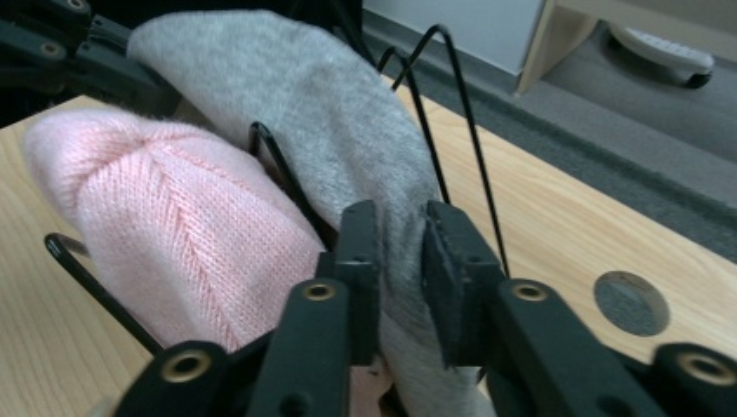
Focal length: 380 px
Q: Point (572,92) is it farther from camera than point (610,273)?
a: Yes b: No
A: a
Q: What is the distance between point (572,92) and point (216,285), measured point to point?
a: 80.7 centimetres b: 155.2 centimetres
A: b
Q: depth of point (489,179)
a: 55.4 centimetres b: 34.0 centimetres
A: b
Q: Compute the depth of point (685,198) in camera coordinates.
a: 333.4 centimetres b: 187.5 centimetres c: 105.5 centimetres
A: c
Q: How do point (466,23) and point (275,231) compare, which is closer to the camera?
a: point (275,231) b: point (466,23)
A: a
